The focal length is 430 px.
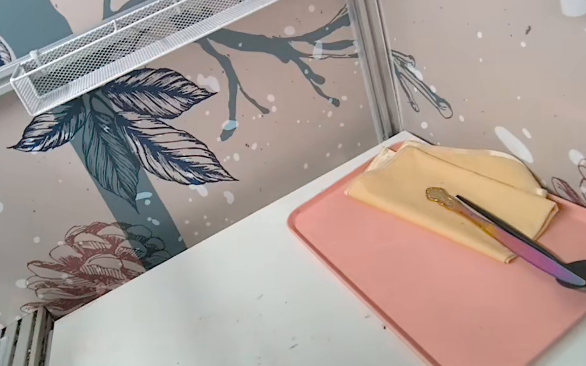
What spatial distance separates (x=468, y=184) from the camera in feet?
2.09

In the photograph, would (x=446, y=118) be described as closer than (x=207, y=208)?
Yes

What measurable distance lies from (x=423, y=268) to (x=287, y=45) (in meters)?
0.41

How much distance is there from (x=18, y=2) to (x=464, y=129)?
68.6cm

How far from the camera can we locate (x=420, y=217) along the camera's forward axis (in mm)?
621

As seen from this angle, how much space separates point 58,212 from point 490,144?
2.274 feet

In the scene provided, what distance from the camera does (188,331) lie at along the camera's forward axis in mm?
598

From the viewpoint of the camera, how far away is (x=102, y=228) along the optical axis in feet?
2.41

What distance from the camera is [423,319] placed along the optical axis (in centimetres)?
50.7

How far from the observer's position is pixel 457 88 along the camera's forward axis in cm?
67.8

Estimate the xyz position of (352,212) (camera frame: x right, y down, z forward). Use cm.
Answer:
(9.0, 4.2, 68.4)

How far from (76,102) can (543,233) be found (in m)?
0.67

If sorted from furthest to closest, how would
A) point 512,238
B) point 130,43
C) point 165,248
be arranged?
point 165,248 > point 130,43 > point 512,238

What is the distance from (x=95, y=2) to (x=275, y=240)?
434mm

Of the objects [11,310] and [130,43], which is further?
[11,310]

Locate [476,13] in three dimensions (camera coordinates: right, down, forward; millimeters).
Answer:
(237, -207, 583)

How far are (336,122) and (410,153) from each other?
0.17 metres

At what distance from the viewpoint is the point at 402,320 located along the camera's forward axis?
51.3 cm

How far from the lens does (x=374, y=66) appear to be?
793 mm

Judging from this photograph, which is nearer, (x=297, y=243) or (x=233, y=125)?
(x=297, y=243)

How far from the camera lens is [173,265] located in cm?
72.4

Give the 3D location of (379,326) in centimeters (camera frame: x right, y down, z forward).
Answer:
(9.7, 15.5, 51.9)

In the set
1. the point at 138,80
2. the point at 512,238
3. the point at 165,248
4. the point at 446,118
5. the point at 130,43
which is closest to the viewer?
the point at 512,238
